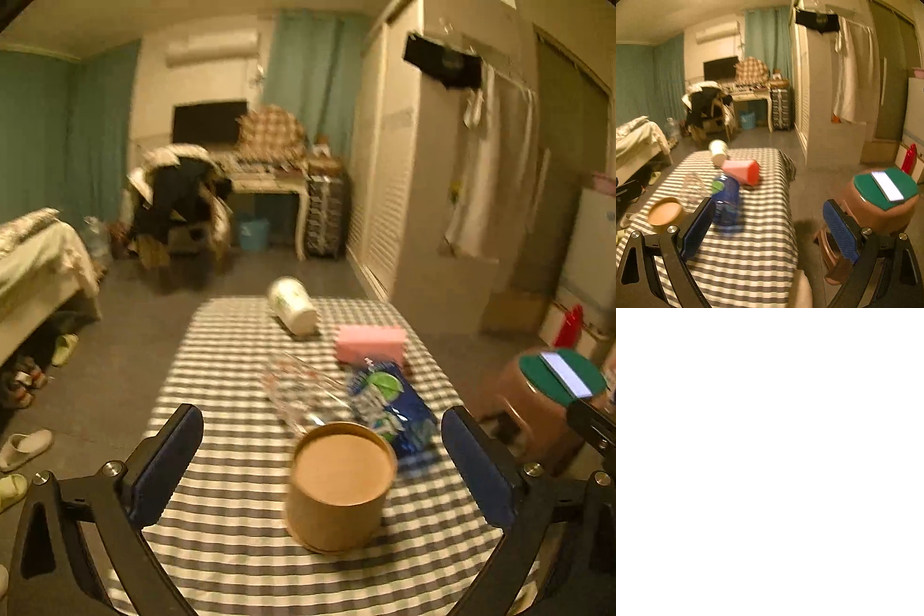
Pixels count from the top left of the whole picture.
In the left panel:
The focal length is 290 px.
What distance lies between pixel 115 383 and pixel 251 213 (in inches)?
78.37

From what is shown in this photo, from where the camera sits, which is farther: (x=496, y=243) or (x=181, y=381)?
(x=496, y=243)

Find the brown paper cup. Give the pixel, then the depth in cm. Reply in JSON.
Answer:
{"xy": [340, 488], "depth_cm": 15.7}

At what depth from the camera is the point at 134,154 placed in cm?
228.6

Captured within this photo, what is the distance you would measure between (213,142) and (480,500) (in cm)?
285.1

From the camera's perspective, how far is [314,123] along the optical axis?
7.357 feet

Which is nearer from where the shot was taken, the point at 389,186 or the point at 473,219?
the point at 473,219

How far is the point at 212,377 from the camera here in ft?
1.195

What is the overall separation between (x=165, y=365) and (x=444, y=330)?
1393mm

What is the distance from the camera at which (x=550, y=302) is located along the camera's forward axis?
141.8 cm

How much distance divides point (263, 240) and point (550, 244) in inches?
87.09

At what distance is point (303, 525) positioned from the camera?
167 mm

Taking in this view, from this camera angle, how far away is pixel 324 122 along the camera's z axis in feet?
7.399

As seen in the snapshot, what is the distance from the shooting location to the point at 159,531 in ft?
0.559

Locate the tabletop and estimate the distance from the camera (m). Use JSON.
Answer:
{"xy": [219, 559], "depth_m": 0.158}

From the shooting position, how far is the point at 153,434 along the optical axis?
0.265 meters

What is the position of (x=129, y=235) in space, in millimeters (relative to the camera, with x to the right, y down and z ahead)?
(-1221, -510, 1686)

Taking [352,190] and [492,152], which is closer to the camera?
[492,152]

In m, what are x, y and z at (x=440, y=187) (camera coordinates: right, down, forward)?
(0.577, -0.541, 1.114)
